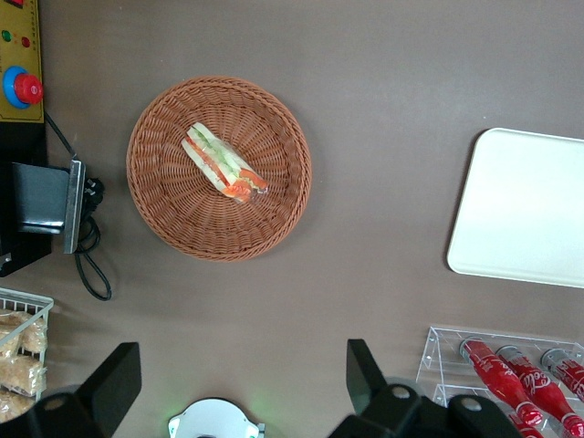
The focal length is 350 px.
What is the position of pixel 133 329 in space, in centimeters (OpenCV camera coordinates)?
(-31.5, 20.8, 69.0)

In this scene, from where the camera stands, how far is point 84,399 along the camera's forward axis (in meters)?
0.108

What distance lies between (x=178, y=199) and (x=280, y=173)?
7.15 inches

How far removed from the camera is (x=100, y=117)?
1.923ft

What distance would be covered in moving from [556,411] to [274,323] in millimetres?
493

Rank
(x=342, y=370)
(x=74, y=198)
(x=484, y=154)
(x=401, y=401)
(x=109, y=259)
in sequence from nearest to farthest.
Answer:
1. (x=401, y=401)
2. (x=74, y=198)
3. (x=484, y=154)
4. (x=109, y=259)
5. (x=342, y=370)

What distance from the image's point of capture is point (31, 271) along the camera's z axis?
656 millimetres

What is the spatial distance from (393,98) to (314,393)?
1.942 feet

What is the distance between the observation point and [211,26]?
0.553 metres

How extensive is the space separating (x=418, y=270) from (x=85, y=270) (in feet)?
2.042

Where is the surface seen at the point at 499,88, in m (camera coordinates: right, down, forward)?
(0.339, -0.222, 0.580)

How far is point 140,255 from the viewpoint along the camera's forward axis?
650 millimetres

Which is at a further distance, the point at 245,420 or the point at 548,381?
the point at 245,420

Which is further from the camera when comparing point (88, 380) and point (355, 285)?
point (355, 285)

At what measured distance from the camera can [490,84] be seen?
579 mm

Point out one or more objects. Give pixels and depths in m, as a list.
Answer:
- sandwich (224, 162): 0.498 m
- cream tray (529, 210): 0.632 m
- round reddish-brown wicker basket (155, 210): 0.586 m

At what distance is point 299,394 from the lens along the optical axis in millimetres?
731

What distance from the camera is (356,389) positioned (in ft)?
0.432
